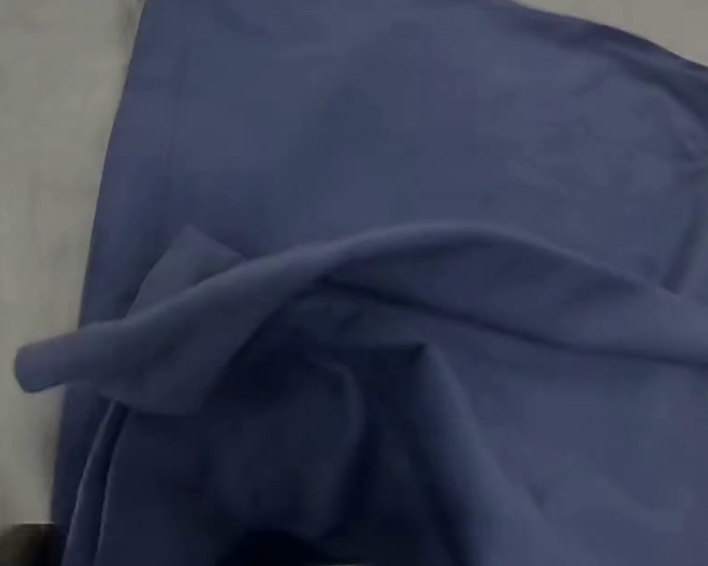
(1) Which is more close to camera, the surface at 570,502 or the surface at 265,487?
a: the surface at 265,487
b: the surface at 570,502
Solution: a
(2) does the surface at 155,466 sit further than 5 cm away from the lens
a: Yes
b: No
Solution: a
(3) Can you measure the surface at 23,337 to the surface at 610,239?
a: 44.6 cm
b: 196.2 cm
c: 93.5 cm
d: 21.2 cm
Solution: d
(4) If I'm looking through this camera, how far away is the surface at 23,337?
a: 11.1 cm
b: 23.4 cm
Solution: a
